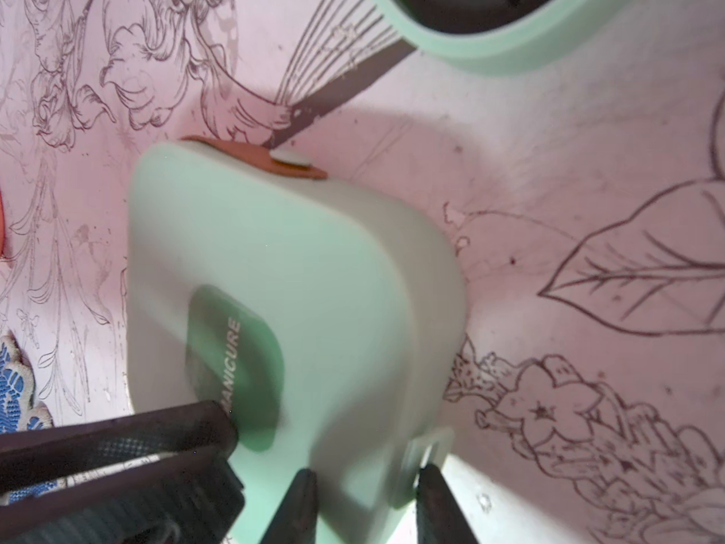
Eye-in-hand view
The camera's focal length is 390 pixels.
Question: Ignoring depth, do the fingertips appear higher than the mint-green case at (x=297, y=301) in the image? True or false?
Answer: false

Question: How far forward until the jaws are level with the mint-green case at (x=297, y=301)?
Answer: about 1.5 centimetres

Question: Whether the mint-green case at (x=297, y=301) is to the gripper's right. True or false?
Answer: false

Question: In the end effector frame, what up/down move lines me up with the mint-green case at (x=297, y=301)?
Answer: up 4.1 centimetres

